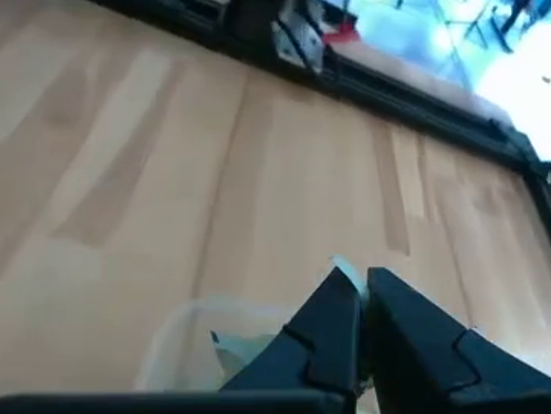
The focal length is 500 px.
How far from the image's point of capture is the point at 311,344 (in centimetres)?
7.1

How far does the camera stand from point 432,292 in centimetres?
37.9

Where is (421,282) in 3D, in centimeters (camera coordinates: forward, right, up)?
(38.3, 11.5, -5.9)

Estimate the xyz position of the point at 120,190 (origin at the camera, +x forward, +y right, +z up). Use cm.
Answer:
(33.9, -10.1, 1.1)

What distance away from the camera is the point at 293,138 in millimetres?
453

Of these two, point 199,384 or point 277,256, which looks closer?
point 199,384

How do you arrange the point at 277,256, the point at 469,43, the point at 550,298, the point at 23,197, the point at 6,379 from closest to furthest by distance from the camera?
the point at 6,379, the point at 23,197, the point at 277,256, the point at 550,298, the point at 469,43

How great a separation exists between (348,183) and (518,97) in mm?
3225

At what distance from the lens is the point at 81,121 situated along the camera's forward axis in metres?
0.371

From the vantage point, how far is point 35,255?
0.937 feet

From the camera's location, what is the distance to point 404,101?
564 mm

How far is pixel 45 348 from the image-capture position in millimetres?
253

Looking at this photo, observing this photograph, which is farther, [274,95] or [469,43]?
[469,43]

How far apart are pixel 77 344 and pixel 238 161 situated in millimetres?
190

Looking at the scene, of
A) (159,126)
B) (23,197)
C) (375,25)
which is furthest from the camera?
(375,25)

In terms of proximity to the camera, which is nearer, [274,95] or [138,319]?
[138,319]

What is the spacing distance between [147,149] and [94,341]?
15.7cm

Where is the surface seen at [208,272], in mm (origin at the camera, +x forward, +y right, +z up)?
(319, -41, -41)

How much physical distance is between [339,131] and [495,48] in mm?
3675

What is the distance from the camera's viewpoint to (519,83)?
3.374 metres

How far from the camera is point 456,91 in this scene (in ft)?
2.123

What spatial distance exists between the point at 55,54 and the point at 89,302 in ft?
0.758

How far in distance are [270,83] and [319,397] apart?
489 mm
